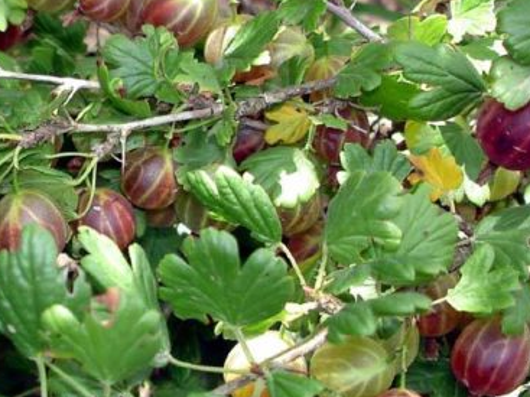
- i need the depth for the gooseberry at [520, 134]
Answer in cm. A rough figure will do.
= 38
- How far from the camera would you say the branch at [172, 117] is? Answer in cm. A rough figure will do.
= 41
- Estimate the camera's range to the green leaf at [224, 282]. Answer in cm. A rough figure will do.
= 35
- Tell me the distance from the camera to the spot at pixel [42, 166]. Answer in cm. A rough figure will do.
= 40
